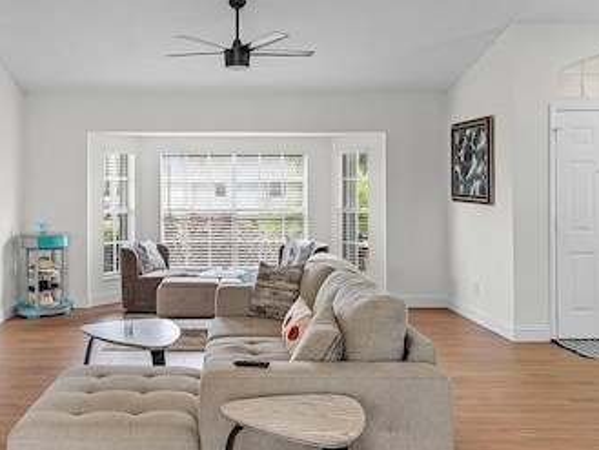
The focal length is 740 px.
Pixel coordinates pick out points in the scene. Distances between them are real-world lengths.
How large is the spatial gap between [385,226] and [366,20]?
2.75m

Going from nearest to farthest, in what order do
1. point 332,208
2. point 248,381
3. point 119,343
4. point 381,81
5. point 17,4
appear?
point 248,381 < point 119,343 < point 17,4 < point 381,81 < point 332,208

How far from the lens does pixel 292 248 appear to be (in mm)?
8151

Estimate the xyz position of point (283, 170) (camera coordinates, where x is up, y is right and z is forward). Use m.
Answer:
(0.71, -0.22, 9.60)

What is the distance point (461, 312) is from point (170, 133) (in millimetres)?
3702

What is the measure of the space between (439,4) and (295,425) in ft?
14.9

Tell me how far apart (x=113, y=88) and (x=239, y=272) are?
241 cm

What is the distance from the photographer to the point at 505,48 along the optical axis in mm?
6610

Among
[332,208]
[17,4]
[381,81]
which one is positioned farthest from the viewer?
[332,208]

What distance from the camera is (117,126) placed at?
26.3 feet

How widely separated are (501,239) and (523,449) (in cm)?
317

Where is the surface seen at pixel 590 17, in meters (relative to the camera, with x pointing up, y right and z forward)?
(1.75, 2.43, 6.38)

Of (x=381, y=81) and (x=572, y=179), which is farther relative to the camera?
(x=381, y=81)

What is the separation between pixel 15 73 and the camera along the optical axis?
7.22m

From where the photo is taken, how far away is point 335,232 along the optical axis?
9.36 m

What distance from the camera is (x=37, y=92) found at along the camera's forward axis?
783 cm

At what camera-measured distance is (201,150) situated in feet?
31.0

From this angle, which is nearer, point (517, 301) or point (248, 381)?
point (248, 381)

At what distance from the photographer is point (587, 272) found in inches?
263

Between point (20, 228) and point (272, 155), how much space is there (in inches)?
130

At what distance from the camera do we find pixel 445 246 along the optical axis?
8.39m

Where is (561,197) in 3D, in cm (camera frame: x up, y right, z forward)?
(25, 224, 662)

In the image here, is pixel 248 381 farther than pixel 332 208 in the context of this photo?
No
